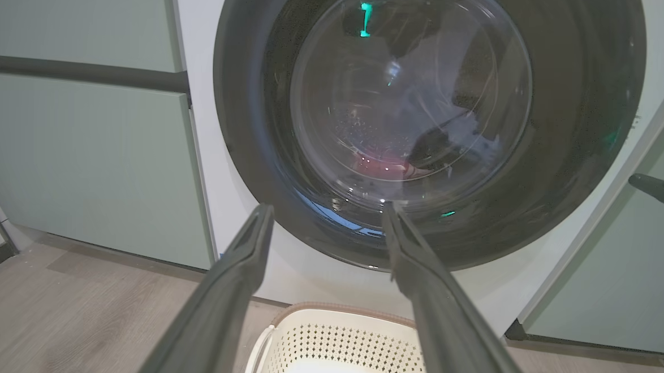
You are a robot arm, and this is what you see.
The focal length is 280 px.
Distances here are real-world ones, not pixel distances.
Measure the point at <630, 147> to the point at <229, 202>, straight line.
58.2 centimeters.

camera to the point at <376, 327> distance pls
49.9 centimeters.

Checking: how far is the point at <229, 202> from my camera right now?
49.6 centimeters.

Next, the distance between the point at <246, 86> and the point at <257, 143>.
8.1 centimeters.

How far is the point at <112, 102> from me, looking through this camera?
43.3 centimeters.

